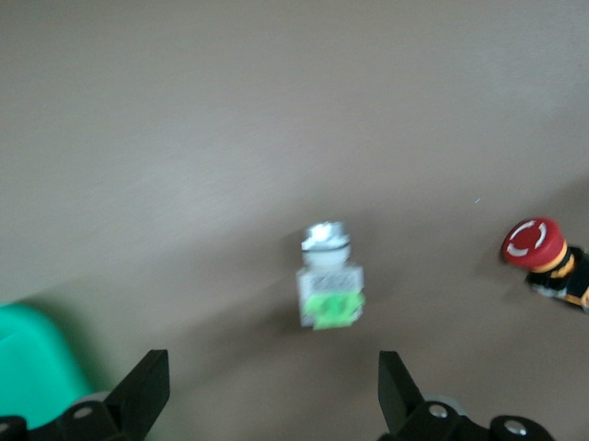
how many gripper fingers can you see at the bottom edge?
Two gripper fingers are visible at the bottom edge.
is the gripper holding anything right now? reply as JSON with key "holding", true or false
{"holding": false}
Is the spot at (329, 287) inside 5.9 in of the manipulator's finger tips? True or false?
true
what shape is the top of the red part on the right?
It's round.
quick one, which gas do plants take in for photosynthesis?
Plants take in carbon dioxide for photosynthesis.
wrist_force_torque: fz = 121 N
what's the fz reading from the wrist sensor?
The fz reading is 121 N.
